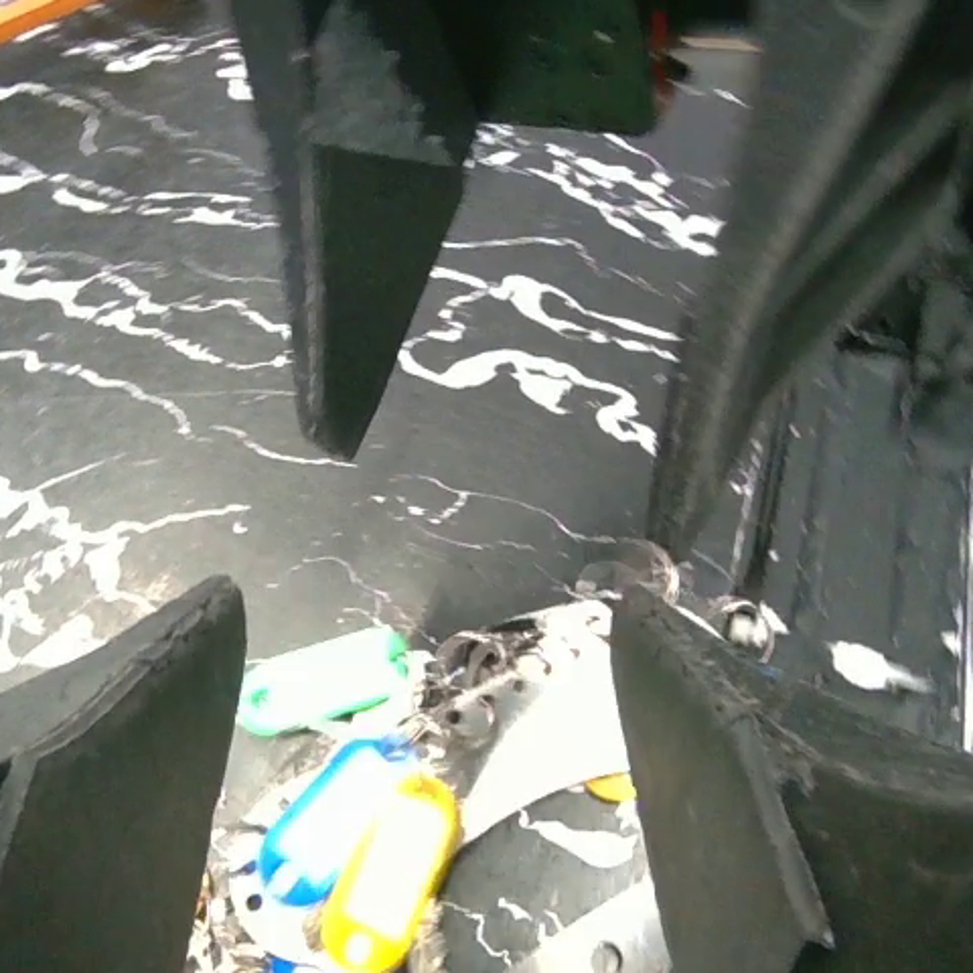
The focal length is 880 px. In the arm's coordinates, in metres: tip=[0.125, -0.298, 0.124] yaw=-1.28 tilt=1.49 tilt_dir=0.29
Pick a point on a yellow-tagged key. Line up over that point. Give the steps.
Yellow-tagged key: pixel (392, 880)
Spot straight below the gripper: (423, 776)
Gap right in the picture ≈ -0.007 m
Gap up in the picture ≈ -0.027 m
Picture right, in the arm's axes = (cos(yaw), sin(yaw)) = (cos(-1.28), sin(-1.28)) = (0.287, -0.958)
Picture up, in the arm's axes = (-sin(yaw), cos(yaw)) = (0.958, 0.287)
Move = gap right × picture right + gap up × picture up = -0.007 × (0.287, -0.958) + (-0.027) × (0.958, 0.287) = (-0.028, -0.001) m
Target = tip + move = (0.125, -0.298) + (-0.028, -0.001) = (0.097, -0.299) m
Length of the move = √((-0.028)² + (-0.001)²) = 0.028 m
Lined up to begin with (within 0.02 m)? 0.028 ≥ 0.02, so no
